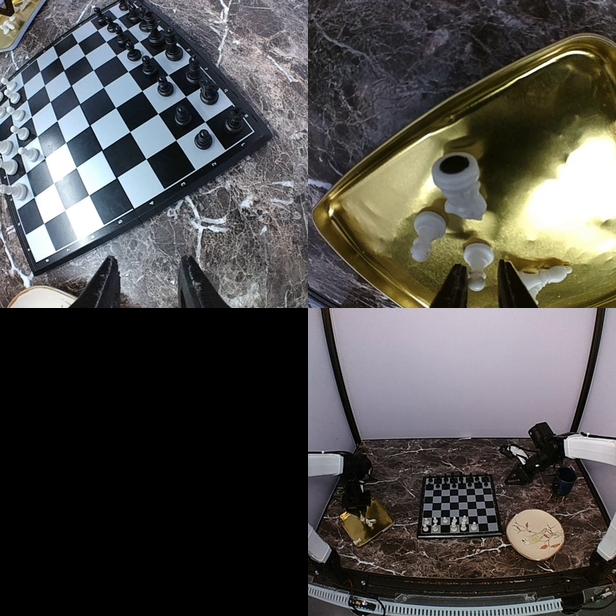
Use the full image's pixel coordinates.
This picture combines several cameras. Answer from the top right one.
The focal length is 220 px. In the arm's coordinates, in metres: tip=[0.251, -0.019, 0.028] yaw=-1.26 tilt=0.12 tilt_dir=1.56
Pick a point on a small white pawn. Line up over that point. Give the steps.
Small white pawn: pixel (478, 256)
Going straight down, the gripper lands at: (485, 251)
Gap right in the image ≈ -0.004 m
Gap up in the image ≈ -0.003 m
Image right, in the arm's axes = (cos(yaw), sin(yaw)) = (cos(-1.26), sin(-1.26)) = (0.306, -0.952)
Image up, in the arm's axes = (-sin(yaw), cos(yaw)) = (0.952, 0.306)
Move = gap right × image right + gap up × image up = -0.004 × (0.306, -0.952) + (-0.003) × (0.952, 0.306) = (-0.004, 0.003) m
New position = tip + move = (0.251, -0.019) + (-0.004, 0.003) = (0.247, -0.016) m
Distance to move = √((-0.004)² + 0.003²) = 0.005 m
Lined up to begin with (within 0.02 m)? 0.005 < 0.02, so yes
